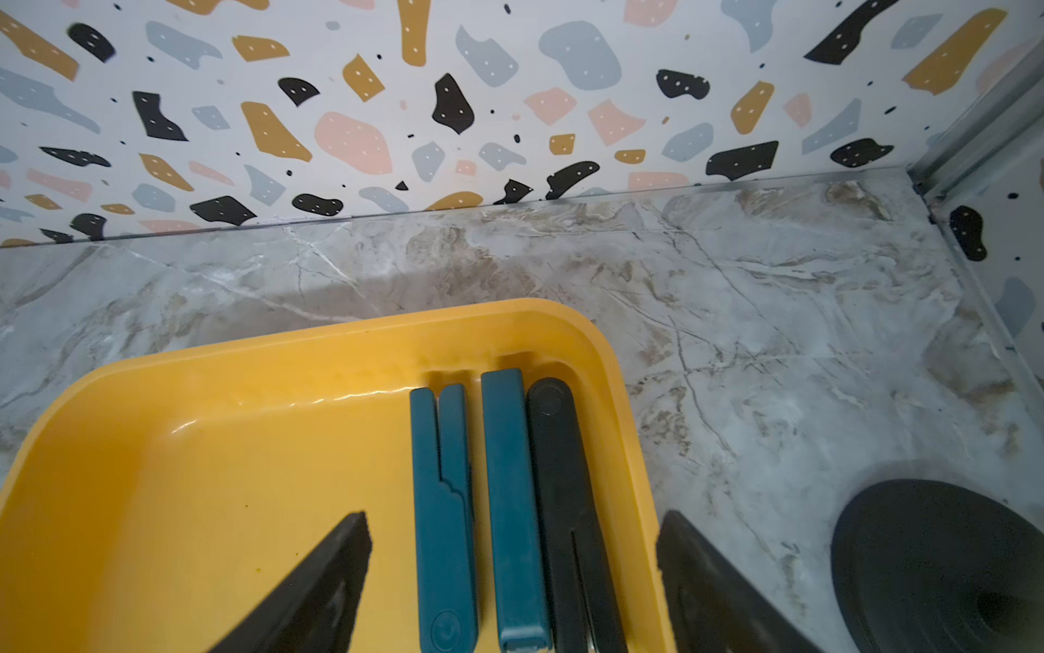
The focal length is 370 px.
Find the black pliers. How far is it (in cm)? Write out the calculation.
Pixel: (560, 479)
Endpoints: (538, 525), (596, 513)
Span in the image = √((596 − 538)² + (525 − 513)²) = 59 px
Real span ≈ 3.4 cm
Distance = focal length × real span ÷ span in the image = 370 × 3.4 ÷ 59 = 21.3 cm
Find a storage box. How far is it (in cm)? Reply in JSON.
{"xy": [170, 451], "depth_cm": 27.7}
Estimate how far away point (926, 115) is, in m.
0.286
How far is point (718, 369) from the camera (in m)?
0.261
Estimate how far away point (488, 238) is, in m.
0.327
